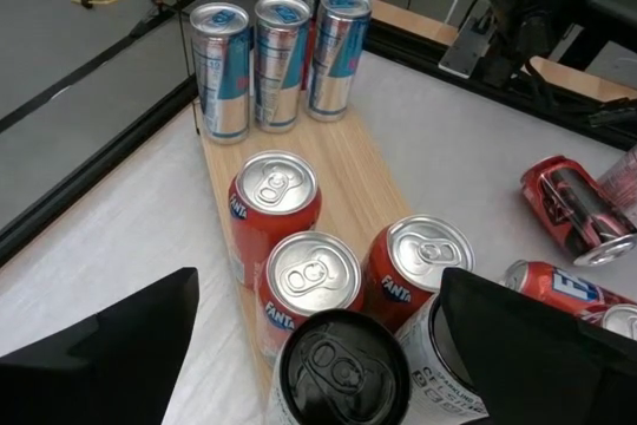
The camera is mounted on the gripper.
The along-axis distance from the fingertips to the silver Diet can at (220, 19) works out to 0.280 metres.
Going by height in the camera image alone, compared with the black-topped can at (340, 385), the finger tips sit higher.
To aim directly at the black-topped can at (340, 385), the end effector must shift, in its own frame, down.
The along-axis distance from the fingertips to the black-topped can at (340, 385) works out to 0.024 metres.
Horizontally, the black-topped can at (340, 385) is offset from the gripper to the right.
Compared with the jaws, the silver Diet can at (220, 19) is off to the left.
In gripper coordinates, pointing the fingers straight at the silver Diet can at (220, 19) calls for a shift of 0.066 metres to the left and 0.104 metres up.
